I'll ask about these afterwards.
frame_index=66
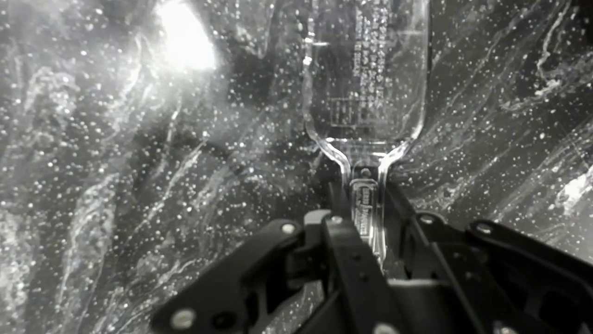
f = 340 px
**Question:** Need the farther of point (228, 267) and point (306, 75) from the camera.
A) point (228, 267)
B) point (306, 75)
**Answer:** B

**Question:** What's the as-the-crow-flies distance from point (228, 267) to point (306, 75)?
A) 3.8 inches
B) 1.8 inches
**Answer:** A

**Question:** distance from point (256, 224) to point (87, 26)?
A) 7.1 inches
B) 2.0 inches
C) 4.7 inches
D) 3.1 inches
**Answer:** C

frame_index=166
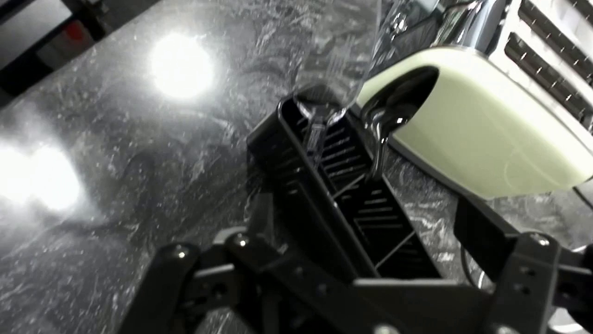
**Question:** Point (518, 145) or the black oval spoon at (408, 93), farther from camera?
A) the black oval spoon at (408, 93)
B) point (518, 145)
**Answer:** B

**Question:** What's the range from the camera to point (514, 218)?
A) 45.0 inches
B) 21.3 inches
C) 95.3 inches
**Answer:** B

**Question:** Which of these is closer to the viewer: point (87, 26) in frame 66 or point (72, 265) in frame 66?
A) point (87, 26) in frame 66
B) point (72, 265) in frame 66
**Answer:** A

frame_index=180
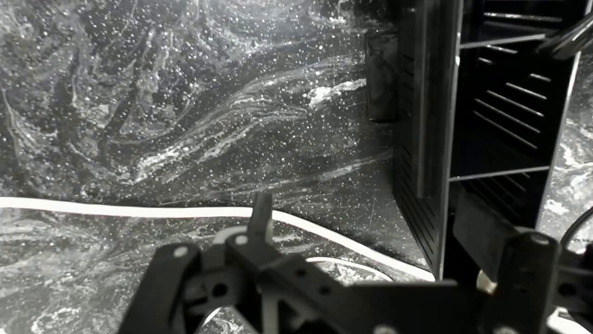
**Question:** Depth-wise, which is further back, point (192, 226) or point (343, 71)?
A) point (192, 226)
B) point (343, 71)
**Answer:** A

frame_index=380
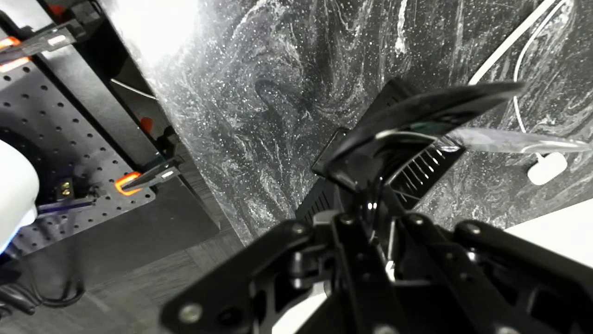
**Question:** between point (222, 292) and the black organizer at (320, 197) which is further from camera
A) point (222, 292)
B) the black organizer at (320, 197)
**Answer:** B

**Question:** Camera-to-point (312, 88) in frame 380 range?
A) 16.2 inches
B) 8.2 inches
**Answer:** A

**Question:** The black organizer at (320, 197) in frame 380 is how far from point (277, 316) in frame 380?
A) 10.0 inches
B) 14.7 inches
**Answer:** B

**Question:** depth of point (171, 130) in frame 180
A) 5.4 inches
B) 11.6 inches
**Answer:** B

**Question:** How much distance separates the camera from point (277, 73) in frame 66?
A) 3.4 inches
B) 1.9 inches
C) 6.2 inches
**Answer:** C

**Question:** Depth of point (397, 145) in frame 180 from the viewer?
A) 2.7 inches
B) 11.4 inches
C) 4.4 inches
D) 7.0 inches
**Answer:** B

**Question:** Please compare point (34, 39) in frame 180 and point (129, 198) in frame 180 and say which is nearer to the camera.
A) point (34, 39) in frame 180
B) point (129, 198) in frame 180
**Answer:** A

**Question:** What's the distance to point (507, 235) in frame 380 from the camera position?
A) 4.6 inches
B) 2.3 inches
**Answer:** A

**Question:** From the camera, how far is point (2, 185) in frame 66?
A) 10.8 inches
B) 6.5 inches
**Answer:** B

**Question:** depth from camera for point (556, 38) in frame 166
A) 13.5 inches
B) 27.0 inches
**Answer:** A

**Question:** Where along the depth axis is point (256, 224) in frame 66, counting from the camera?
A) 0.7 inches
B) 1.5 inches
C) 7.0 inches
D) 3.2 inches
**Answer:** C

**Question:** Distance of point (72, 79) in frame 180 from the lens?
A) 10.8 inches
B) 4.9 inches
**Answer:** A

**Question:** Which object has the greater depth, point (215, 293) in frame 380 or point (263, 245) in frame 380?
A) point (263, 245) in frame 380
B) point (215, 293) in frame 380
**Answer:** A

